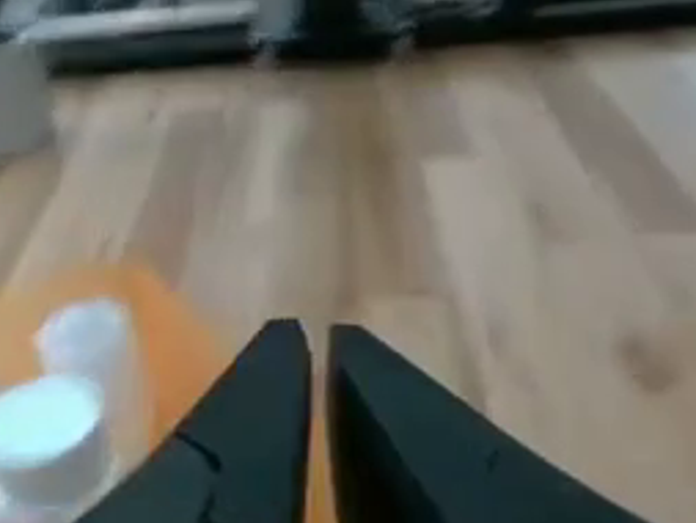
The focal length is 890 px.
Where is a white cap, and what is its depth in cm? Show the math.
Location: (45, 455)
Edges: (27, 383), (57, 503)
Size in the image = √((57 − 27)² + (503 − 383)²) = 124 px
True size ≈ 3.4 cm
Distance from the camera = focal length × true size ÷ size in the image = 890 × 3.4 ÷ 124 = 24.4 cm
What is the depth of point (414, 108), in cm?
57.6
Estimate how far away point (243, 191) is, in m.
0.502
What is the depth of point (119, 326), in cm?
28.2
